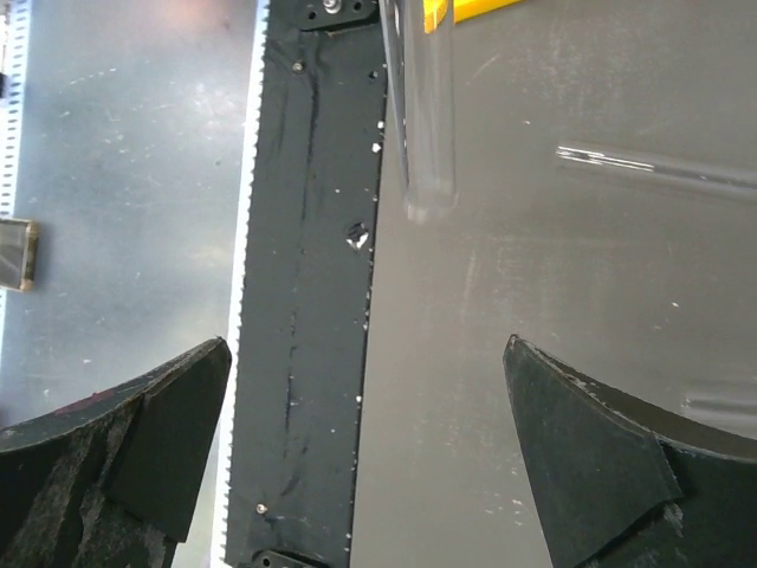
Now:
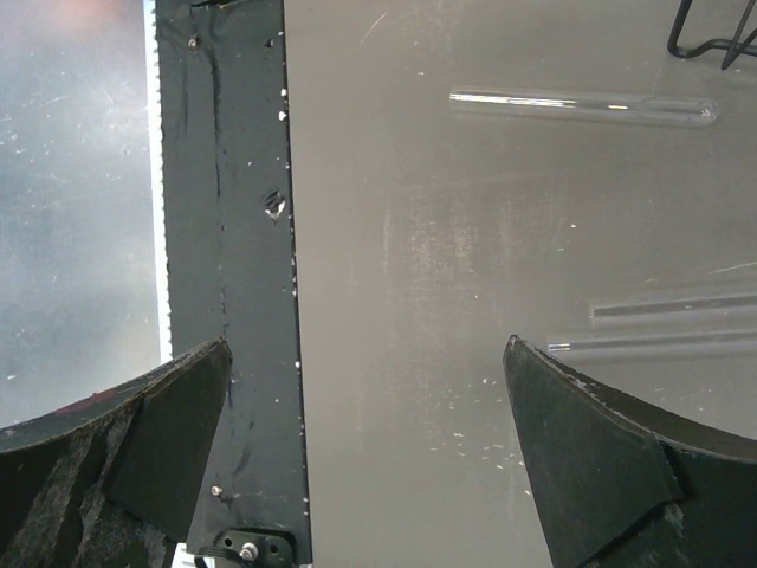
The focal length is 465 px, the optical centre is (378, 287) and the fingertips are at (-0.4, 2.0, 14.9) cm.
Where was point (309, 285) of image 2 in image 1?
[381, 322]
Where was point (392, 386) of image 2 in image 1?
[453, 438]
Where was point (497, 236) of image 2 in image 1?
[587, 302]
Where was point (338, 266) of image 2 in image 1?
[414, 307]
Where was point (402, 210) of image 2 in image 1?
[488, 260]
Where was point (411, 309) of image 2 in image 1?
[484, 363]
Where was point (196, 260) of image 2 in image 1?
[273, 279]
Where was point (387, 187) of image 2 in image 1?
[475, 234]
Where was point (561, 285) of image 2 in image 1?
[653, 366]
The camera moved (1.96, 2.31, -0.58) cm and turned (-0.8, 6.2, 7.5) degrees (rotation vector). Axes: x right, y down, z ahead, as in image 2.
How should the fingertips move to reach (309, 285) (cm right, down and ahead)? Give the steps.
Match in image 1: (381, 322)
Lens distortion: small
With the camera's turn undone = (381, 322) rotated by (0.8, -6.2, -7.5) degrees = (335, 318)
Parallax in y = 318 − 285 = 33 px
Pixels from centre = 318 − 287 = 31 px
Depth = (focal length × move down − pixels from centre × move ahead) ÷ parallax = (465 × 2.31 − 31 × (-0.58)) ÷ 33 = (1074.15 − (-17.98)) ÷ 33 = 1092.13 ÷ 33 = 33.1 cm
Right of the camera = (x − centre x) × depth ÷ focal length = (309 − 378) × 33.1 ÷ 465 = -4.9 cm
Down from the camera = (y − centre y) × depth ÷ focal length = (285 − 287) × 33.1 ÷ 465 = -0.1 cm
From the fingertips = (right, down, depth) − fingertips = (-4.9, -0.1, 33.1) − (-0.4, 2.0, 14.9) = (-4.5, -2.1, 18.2) cm
Between the fingers? no
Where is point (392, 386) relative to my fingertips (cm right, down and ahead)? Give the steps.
Match in image 1: (453, 438)
Lens distortion: small
With the camera's turn undone = (453, 438) rotated by (0.8, -6.2, -7.5) degrees = (420, 421)
Parallax in y = 421 − 386 = 35 px
Pixels from centre = 421 − 287 = 134 px
Depth = (focal length × move down − pixels from centre × move ahead) ÷ parallax = (465 × 2.31 − 134 × (-0.58)) ÷ 35 = (1074.15 − (-77.72)) ÷ 35 = 1151.87 ÷ 35 = 32.9 cm
Right of the camera = (x − centre x) × depth ÷ focal length = (392 − 378) × 32.9 ÷ 465 = 1.0 cm
Down from the camera = (y − centre y) × depth ÷ focal length = (386 − 287) × 32.9 ÷ 465 = 7.0 cm
From the fingertips = (right, down, depth) − fingertips = (1.0, 7.0, 32.9) − (-0.4, 2.0, 14.9) = (1.4, 5.0, 18.0) cm
Between the fingers? no
